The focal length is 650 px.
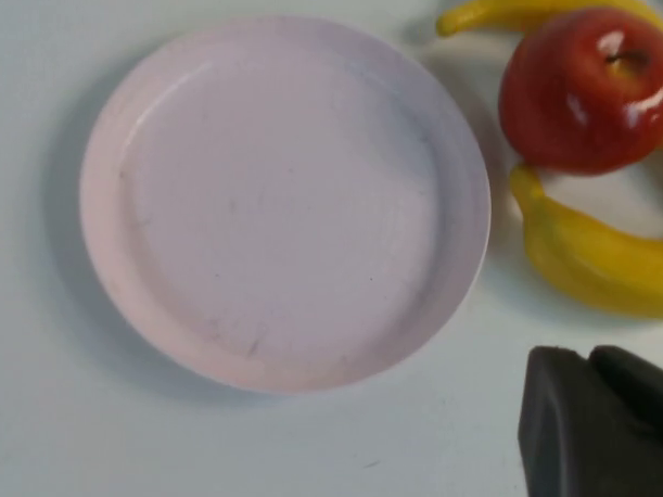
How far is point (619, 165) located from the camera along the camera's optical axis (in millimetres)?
292

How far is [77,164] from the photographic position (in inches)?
12.18

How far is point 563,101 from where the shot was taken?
11.13 inches

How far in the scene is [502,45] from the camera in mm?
355

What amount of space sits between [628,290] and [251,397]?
174mm

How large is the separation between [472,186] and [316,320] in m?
0.100

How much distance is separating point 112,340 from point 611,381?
237mm

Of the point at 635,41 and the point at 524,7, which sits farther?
the point at 524,7

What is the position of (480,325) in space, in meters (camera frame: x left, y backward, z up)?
(-0.070, -0.308, -0.036)

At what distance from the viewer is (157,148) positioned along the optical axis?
12.38 inches

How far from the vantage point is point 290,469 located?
282 mm

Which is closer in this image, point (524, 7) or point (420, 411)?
point (420, 411)

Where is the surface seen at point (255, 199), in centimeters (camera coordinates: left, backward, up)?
(3.6, -31.2, 2.4)

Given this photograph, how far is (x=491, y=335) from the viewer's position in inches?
12.08

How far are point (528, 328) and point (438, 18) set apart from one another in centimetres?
16.3

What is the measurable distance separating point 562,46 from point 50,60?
0.239m

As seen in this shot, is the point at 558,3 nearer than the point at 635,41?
No

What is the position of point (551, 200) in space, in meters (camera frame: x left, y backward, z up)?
(-0.103, -0.309, 0.023)

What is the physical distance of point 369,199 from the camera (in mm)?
318

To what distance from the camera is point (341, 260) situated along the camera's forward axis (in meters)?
0.308

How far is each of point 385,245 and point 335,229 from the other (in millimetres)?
25
